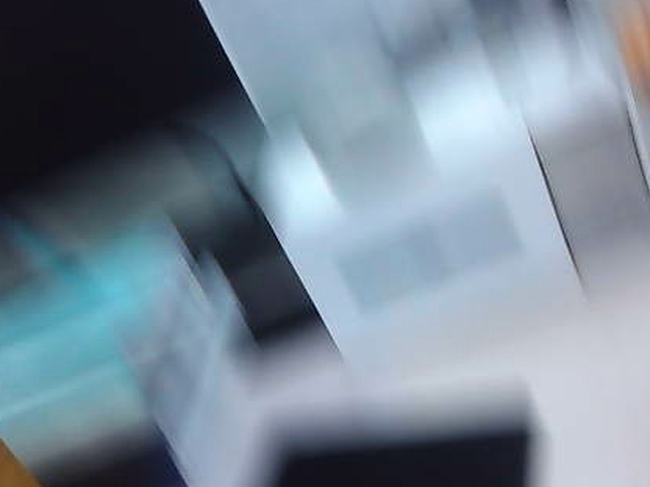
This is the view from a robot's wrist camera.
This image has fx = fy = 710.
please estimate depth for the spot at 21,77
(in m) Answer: 0.457 m
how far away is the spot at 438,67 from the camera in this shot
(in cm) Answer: 59.2 cm
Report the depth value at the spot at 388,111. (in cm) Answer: 46.3 cm
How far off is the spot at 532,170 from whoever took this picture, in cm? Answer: 44.4 cm
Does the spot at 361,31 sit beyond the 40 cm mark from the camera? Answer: yep
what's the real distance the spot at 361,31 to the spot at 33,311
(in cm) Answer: 40.0 cm
